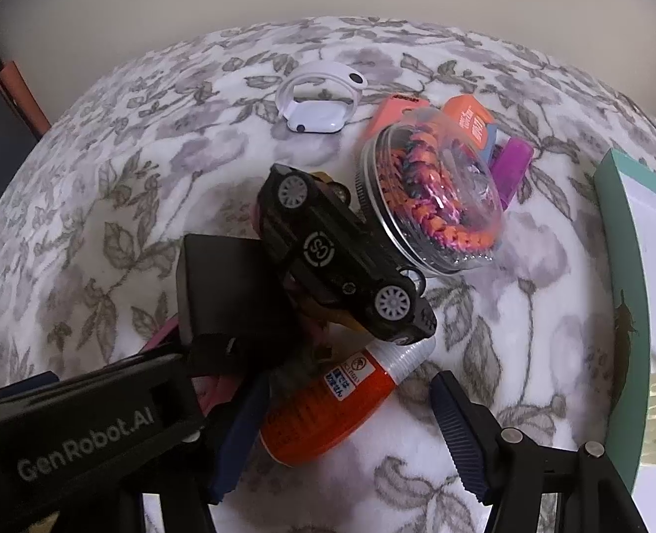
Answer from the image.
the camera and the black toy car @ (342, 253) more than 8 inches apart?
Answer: Nope
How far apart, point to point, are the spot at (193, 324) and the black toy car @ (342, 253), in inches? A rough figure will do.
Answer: The distance is about 2 inches.
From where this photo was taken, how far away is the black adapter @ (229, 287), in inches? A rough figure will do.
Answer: 4 inches.
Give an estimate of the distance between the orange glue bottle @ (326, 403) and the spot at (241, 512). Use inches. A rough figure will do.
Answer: I get 3 inches.
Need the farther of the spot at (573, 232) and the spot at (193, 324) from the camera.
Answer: The spot at (573, 232).
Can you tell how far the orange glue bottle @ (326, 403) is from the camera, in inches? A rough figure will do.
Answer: About 4 inches from the camera.
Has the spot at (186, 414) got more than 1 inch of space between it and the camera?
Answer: Yep
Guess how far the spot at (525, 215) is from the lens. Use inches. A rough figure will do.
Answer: Roughly 6 inches from the viewpoint.
